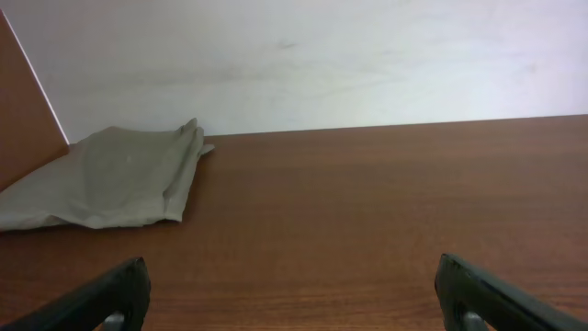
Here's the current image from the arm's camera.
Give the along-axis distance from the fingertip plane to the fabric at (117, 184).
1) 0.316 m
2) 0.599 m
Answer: 1) 0.316 m
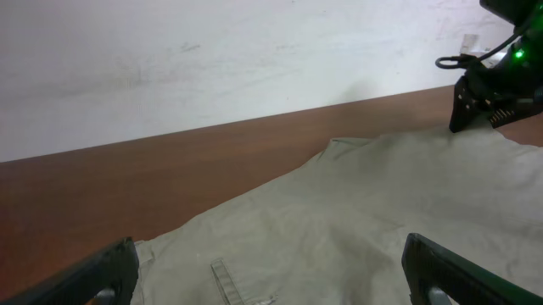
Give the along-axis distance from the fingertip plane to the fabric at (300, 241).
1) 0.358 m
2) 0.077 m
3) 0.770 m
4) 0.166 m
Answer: 4) 0.166 m
